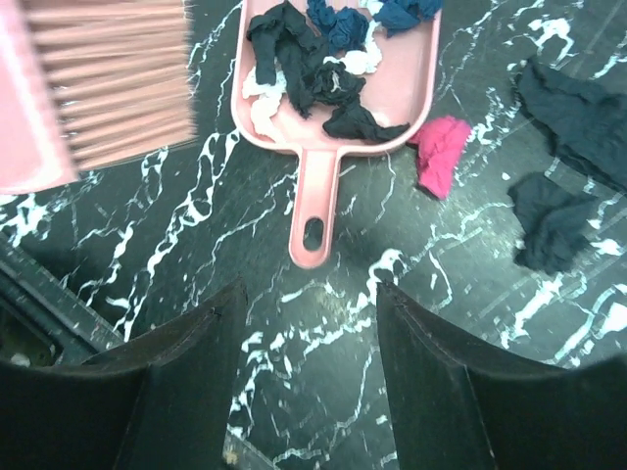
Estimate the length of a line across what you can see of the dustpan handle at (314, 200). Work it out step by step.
Real span ≈ 7.9 cm
Edge pixels: (307, 267), (320, 150)
Apparent span = √((320 - 307)² + (267 - 150)²) = 118 px
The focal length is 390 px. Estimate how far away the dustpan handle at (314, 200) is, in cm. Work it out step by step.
Distance = focal length × real span / apparent span = 390 × 7.9 / 118 = 26.1 cm
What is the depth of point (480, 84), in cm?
26.7
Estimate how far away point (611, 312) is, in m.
0.26
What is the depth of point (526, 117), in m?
0.26
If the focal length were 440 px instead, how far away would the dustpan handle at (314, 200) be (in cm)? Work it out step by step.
Distance = focal length × real span / apparent span = 440 × 7.9 / 118 = 29.5 cm
